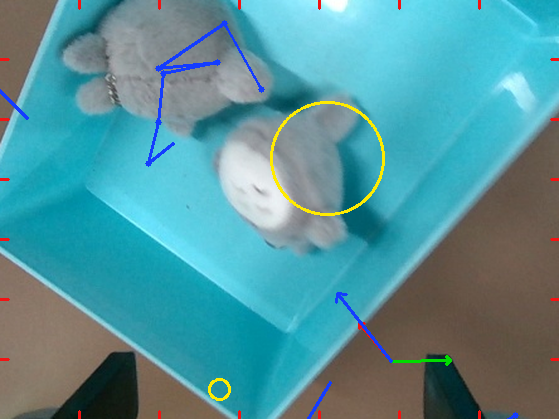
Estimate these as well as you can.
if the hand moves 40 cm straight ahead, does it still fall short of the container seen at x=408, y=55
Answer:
No
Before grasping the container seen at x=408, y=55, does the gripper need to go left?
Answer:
No
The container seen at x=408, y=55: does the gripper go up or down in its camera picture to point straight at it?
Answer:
In the wrist camera image, pointing straight at the container seen at x=408, y=55 requires the gripper to move up.
